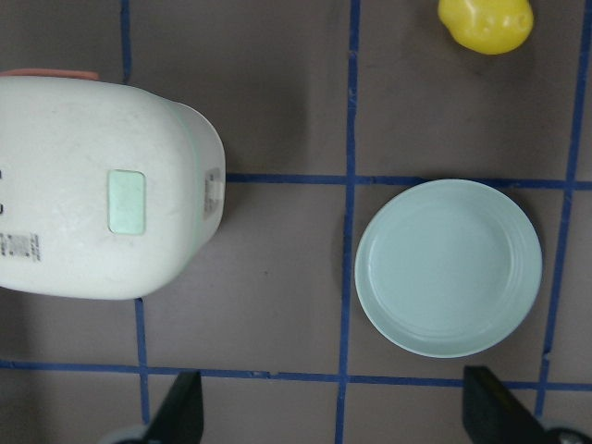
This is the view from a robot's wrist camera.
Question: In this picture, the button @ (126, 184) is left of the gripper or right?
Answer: Left.

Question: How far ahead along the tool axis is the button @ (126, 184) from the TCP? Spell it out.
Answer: Fourteen centimetres.

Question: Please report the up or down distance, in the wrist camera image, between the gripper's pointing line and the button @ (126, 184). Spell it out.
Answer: Seven centimetres up.

